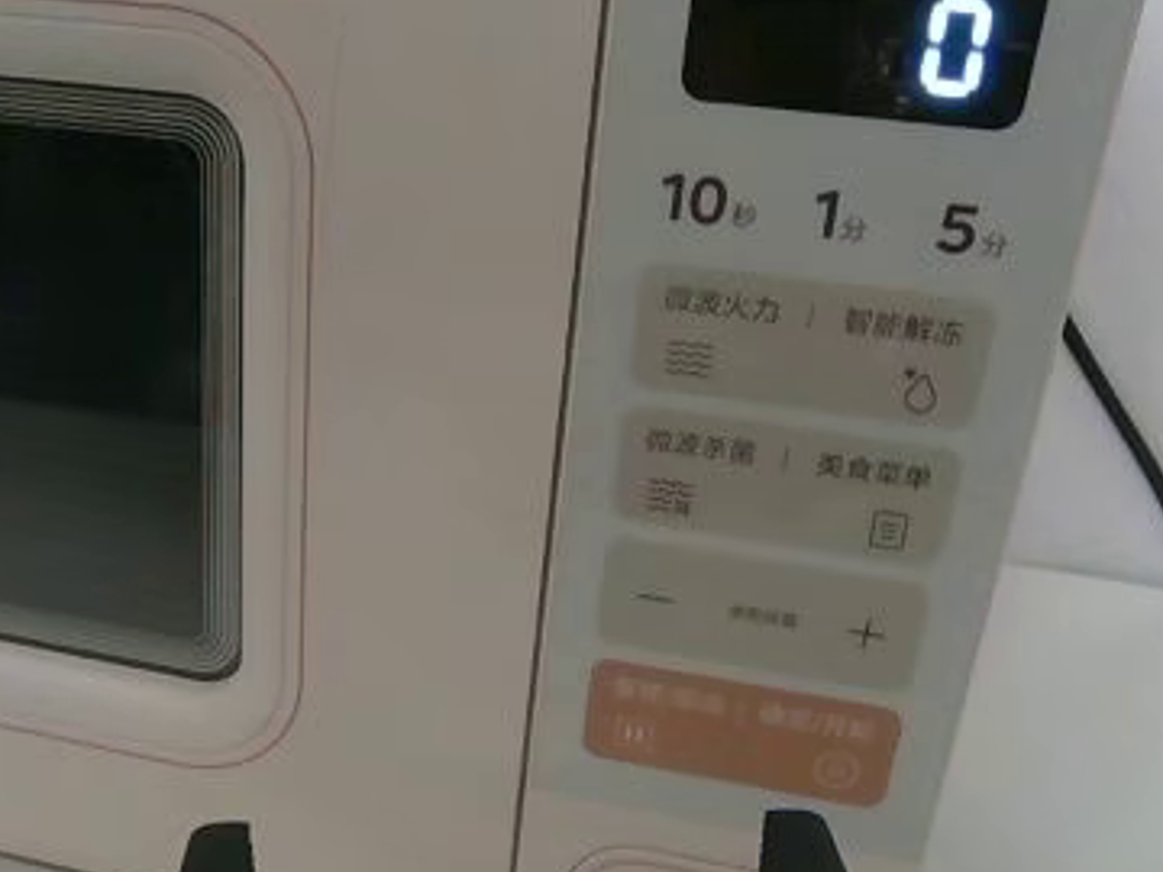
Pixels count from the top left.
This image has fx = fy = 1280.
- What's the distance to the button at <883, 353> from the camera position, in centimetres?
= 21.6
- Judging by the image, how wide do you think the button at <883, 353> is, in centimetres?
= 2.1
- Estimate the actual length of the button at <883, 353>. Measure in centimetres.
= 5.8
